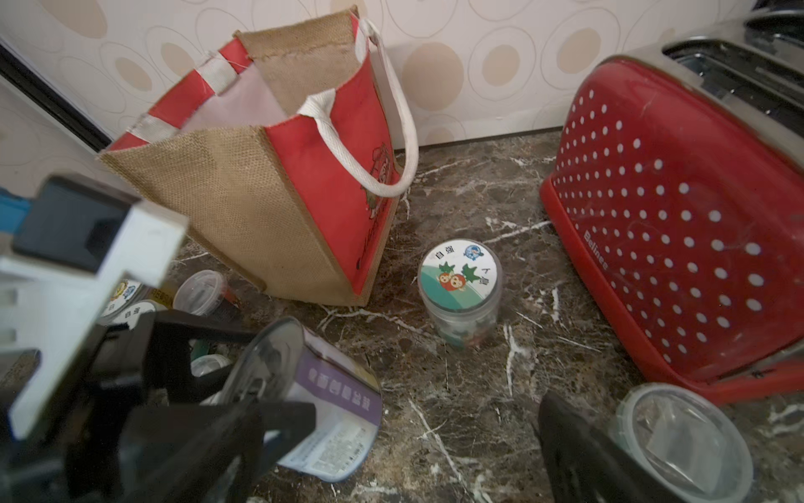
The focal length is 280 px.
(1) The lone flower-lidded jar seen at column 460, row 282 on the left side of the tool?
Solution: No
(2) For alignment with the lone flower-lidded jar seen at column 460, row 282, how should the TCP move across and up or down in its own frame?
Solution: Move the gripper 5.7 centimetres right and 6.1 centimetres down.
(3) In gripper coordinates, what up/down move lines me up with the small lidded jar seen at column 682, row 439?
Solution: The TCP, moving up or down in the gripper's frame to center on the small lidded jar seen at column 682, row 439, needs to go 11.0 centimetres down.
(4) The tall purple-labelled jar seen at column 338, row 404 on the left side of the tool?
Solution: Yes
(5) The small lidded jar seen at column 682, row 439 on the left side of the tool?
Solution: No
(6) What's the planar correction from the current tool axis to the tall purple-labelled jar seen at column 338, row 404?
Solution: You'd move 3.9 centimetres left and 7.1 centimetres down.
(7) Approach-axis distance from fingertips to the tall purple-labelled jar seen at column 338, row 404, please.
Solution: 5.4 centimetres forward.
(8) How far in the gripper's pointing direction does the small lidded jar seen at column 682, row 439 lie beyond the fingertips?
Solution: 5.9 centimetres in the pointing direction.
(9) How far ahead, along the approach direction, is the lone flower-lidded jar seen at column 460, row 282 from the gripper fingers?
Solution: Approx. 16.9 centimetres.
